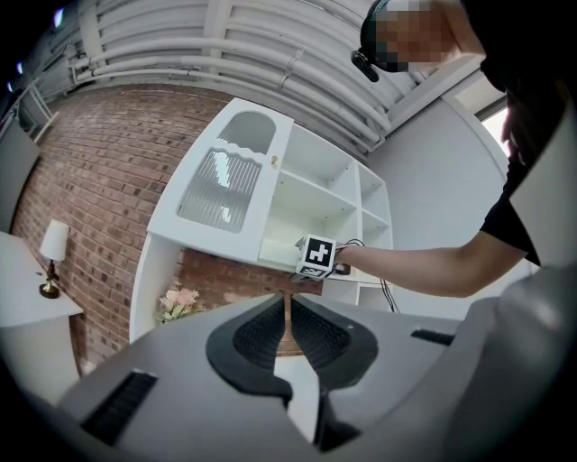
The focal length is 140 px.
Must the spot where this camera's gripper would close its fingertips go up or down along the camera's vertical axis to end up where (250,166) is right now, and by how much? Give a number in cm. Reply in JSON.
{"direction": "up", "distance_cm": 25.5}

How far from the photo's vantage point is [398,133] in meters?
1.06

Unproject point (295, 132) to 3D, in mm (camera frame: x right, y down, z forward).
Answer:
(33, -488, 597)

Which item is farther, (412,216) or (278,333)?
(412,216)

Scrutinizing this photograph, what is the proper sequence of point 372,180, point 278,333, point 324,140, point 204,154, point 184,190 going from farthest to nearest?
1. point 372,180
2. point 324,140
3. point 204,154
4. point 184,190
5. point 278,333

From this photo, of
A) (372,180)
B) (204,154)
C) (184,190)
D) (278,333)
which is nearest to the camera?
(278,333)

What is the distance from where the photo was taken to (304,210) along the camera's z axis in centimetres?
70.7

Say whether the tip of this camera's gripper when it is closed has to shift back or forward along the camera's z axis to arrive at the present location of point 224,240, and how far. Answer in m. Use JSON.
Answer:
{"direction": "forward", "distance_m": 0.215}

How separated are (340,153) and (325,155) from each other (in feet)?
0.28

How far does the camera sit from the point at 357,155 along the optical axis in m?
1.36

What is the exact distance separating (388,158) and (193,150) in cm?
167.8

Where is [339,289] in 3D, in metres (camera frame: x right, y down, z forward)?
(0.230, 0.271, 0.565)

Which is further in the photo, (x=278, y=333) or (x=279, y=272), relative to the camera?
(x=279, y=272)

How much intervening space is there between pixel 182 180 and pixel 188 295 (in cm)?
38.1

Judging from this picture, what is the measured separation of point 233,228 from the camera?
1.123 feet

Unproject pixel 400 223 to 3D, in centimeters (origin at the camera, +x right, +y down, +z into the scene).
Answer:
(92.5, -5.1, 93.7)

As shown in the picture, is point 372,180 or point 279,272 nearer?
point 279,272

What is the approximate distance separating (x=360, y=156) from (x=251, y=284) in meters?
1.70

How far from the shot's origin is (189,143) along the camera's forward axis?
25.63 inches

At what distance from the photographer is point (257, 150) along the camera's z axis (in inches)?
16.78

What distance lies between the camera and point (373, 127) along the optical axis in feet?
3.66

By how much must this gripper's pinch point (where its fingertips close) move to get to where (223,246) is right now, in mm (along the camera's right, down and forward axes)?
(-172, -10, 211)

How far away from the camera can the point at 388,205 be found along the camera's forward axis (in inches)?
29.00

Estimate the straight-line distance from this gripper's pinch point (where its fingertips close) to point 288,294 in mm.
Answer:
629

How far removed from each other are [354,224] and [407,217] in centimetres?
73.3

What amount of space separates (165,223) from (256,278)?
466mm

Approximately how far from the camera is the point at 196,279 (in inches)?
20.87
